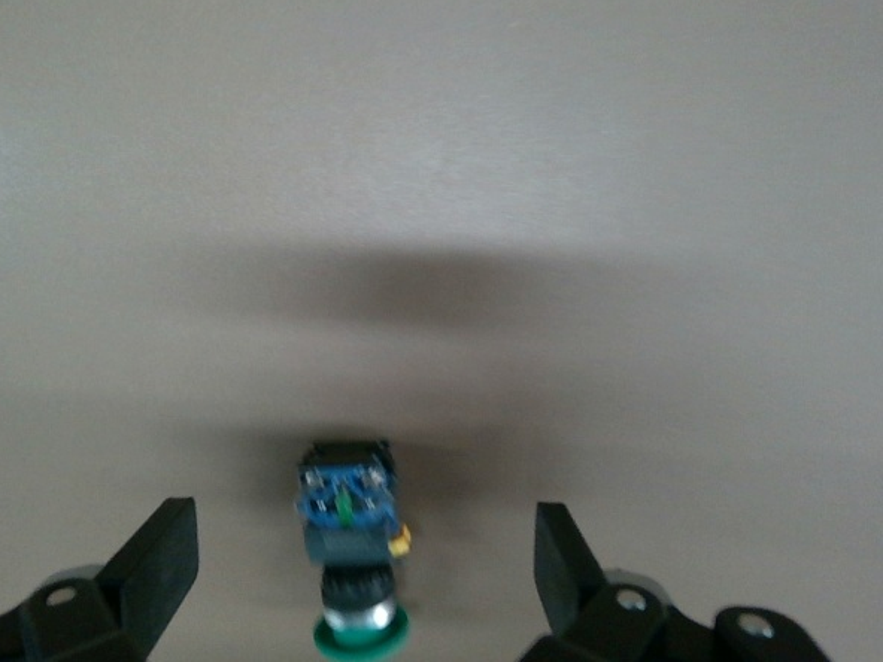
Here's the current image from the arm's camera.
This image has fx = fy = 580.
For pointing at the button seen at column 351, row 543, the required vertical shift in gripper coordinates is down.
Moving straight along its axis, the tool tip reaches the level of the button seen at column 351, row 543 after 0.045m.
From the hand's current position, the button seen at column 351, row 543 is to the left.
